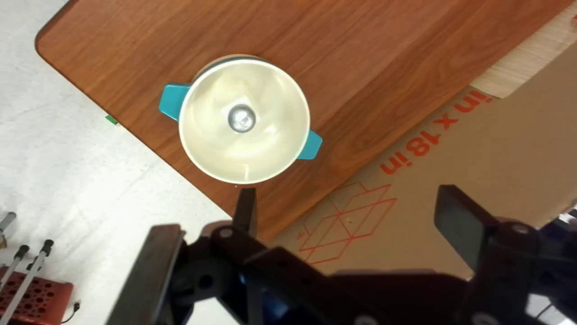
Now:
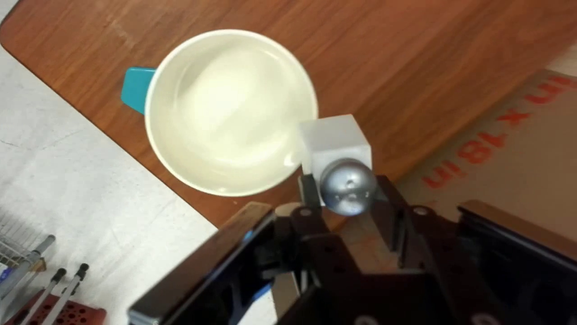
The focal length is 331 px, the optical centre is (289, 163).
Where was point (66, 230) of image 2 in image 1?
[28, 207]
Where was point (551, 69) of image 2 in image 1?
[473, 86]
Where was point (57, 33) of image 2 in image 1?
[92, 47]
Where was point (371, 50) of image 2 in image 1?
[346, 68]
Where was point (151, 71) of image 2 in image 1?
[184, 88]
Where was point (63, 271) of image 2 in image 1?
[26, 247]
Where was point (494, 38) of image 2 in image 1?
[436, 62]
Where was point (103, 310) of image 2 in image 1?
[70, 284]
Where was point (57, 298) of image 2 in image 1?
[23, 274]
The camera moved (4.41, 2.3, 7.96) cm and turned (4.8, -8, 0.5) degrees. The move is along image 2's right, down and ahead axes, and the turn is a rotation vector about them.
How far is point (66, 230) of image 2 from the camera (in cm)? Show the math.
In image 1: (28, 207)
Lens distortion: small
Without the rotation = (28, 207) rotated by (-4.8, 8, -0.5) degrees = (93, 232)
Parallax in x = 93 - 66 = 27 px
Pixels from centre = 93 - 289 = -196 px
Depth = (focal length × move right - pixels from centre × move ahead) / parallax = (331 × 4.41 - (-196) × 7.96) / 27 = (1459.71 - (-1560.16)) / 27 = 3019.87 / 27 = 111.8 cm
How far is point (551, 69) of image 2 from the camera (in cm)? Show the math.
In image 1: (473, 86)
Lens distortion: small
Without the rotation = (473, 86) rotated by (-4.8, 8, -0.5) degrees = (534, 107)
Parallax in y = 107 - 69 = 38 px
Pixels from centre = 107 - 163 = -56 px
Depth = (focal length × move down - pixels from centre × move ahead) / parallax = (331 × 2.3 - (-56) × 7.96) / 38 = (761.3 - (-445.76)) / 38 = 1207.06 / 38 = 31.8 cm
